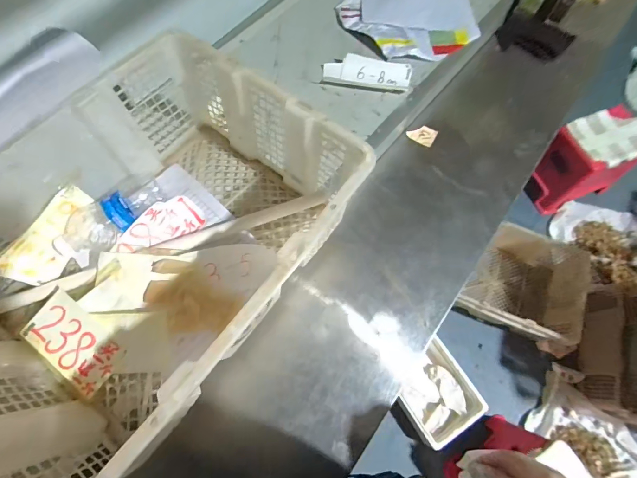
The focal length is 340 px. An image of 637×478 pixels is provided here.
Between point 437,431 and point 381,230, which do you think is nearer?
point 381,230

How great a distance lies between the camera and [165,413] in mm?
294

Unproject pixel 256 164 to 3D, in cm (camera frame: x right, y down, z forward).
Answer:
(-10.4, -12.5, 57.3)

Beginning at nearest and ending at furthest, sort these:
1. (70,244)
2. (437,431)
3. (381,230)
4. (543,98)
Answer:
1. (70,244)
2. (381,230)
3. (543,98)
4. (437,431)

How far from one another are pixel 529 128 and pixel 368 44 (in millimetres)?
358

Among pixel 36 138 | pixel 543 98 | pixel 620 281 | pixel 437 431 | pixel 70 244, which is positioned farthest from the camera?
pixel 620 281

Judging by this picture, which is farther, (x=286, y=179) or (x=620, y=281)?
(x=620, y=281)

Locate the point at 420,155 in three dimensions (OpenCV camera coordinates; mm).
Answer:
(198, -162, 662)

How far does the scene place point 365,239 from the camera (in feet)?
1.992

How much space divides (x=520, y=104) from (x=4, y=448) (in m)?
0.926

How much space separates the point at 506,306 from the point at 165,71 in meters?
1.294

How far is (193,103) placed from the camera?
1.780 feet

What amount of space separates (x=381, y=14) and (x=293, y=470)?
31.88 inches

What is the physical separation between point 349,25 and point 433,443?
3.742 ft

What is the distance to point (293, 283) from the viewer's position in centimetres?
60.4

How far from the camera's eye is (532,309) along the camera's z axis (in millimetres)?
1214

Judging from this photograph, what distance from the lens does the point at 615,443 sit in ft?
3.742

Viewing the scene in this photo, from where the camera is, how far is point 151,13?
2.137 feet

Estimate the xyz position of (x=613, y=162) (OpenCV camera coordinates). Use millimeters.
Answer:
(1000, -260, 1153)

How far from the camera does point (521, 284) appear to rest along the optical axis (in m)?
1.239

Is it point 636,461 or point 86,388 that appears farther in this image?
point 636,461

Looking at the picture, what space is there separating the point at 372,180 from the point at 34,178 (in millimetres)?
502

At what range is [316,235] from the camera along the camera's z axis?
35.7 centimetres
